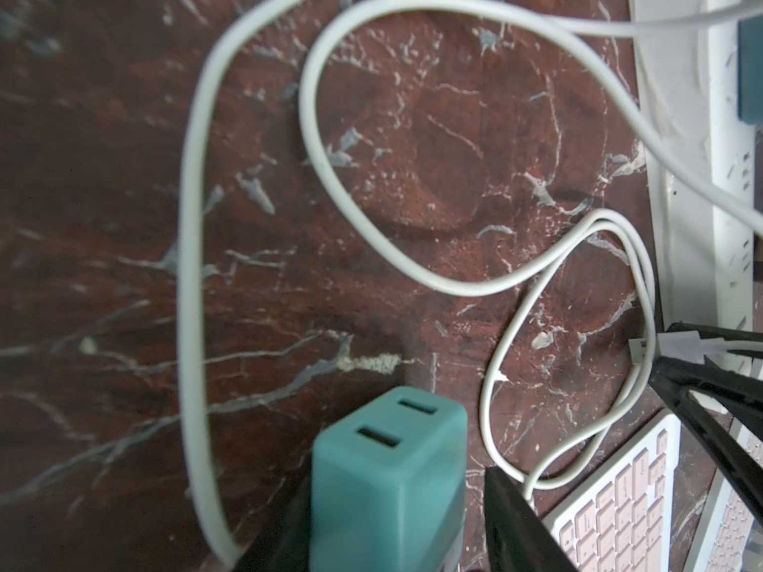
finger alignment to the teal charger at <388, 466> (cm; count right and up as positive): [-0.3, 2.5]
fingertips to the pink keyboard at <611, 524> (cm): 16.4
